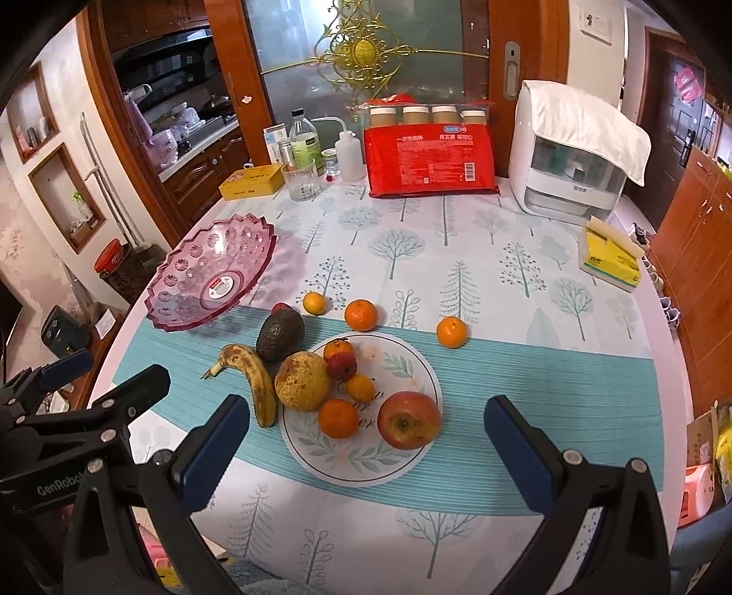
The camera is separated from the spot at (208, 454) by 0.075 metres.
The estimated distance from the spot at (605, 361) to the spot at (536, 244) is 0.260 metres.
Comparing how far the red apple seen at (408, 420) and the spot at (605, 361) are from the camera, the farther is the spot at (605, 361).
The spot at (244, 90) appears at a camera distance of 0.561 metres.
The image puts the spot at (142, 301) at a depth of 0.502 metres.
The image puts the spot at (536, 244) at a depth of 0.462 metres.
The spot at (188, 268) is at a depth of 0.488 metres.
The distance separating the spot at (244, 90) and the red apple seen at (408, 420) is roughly 0.912 metres.
